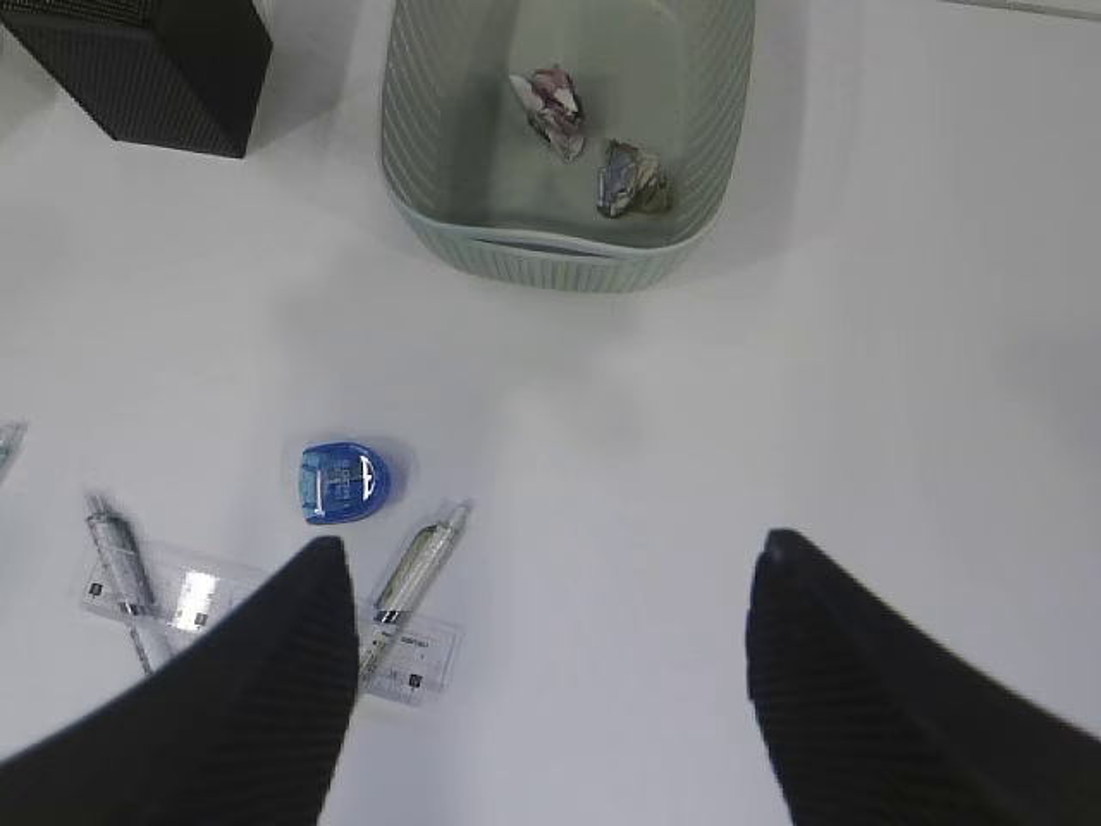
Of the basket @ (659, 67) and the blue sharpener @ (341, 477), the shallower in depth is the blue sharpener.
A grasp on the blue sharpener @ (341, 477) requires a jaw opening of about 4.1 cm.
